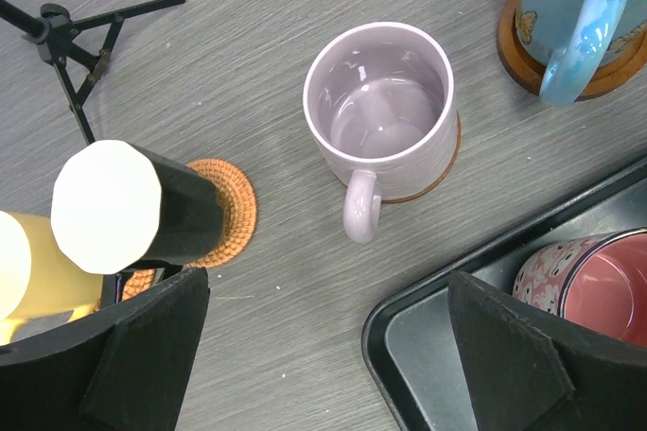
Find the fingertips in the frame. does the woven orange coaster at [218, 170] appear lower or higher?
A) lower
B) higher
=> B) higher
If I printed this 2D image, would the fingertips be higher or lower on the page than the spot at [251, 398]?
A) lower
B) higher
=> B) higher
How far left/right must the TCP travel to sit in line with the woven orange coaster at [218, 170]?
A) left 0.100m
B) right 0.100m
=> A) left 0.100m
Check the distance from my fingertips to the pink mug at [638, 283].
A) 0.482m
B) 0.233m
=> B) 0.233m
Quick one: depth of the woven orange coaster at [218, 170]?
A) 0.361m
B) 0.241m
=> A) 0.361m
